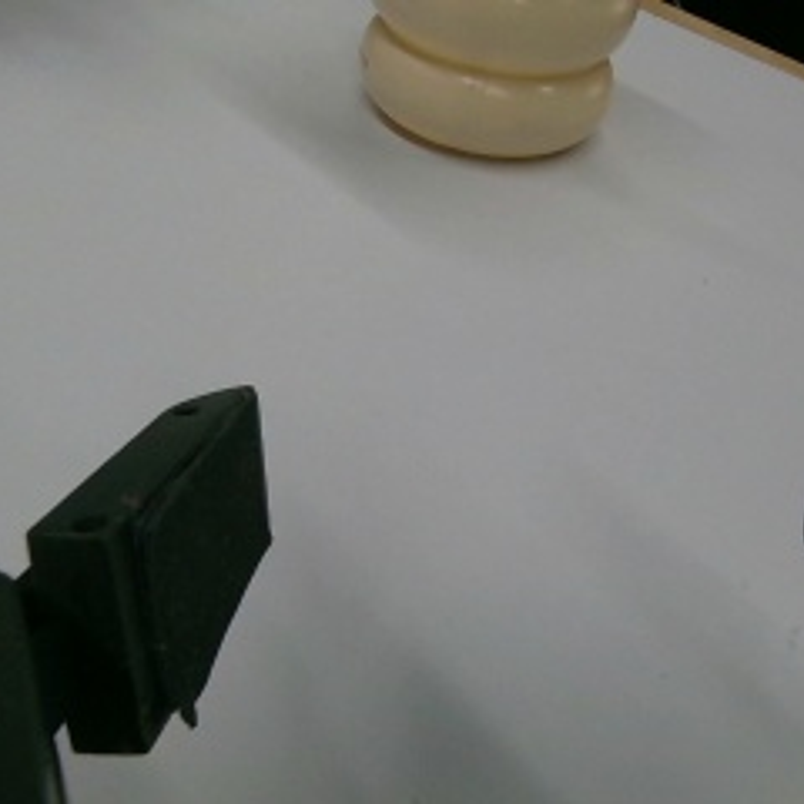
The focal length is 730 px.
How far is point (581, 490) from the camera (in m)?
0.176
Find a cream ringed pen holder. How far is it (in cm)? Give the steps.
Pixel: (487, 75)
Opposite edges: (366, 78), (611, 78)
Size in the image = 611 - 366 = 245 px
Actual size: about 9.3 cm
Distance = focal length * actual size / size in the image = 730 * 9.3 / 245 = 27.7 cm
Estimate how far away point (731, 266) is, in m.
0.255
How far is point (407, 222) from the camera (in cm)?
24.4
